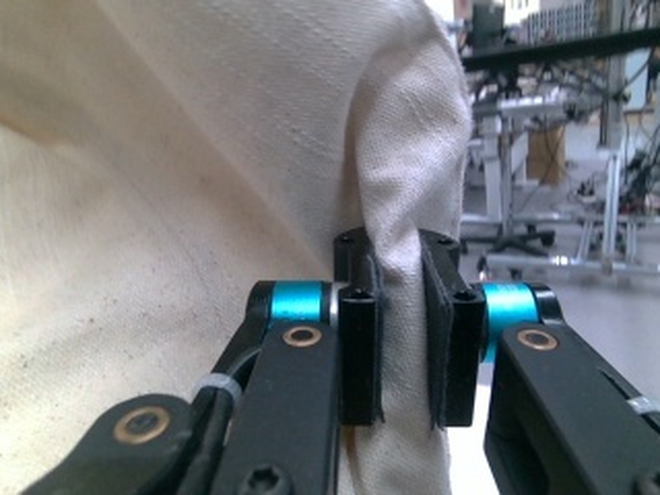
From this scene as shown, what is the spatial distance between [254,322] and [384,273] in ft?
0.093

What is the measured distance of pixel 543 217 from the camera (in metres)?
2.371

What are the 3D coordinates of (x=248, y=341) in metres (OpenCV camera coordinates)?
(-0.014, 0.016, 0.078)

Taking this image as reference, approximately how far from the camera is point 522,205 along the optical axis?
2.686m

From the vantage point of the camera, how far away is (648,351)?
4.583 feet

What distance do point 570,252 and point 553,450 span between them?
2.298 metres

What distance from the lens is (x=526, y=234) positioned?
222.5 cm

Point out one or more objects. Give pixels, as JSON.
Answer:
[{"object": "cloth bag", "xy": [120, 186]}]

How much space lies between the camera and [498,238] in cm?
226.0

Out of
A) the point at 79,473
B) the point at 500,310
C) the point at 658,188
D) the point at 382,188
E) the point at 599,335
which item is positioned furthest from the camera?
the point at 658,188

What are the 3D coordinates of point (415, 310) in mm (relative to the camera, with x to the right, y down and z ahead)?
(17, 13, 90)

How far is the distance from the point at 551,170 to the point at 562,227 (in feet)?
2.968

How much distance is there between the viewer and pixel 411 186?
108 millimetres

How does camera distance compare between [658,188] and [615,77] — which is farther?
[658,188]

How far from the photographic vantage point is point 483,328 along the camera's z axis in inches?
3.15

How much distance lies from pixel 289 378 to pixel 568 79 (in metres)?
1.959

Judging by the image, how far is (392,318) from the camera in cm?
9.0

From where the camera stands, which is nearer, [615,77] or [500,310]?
[500,310]
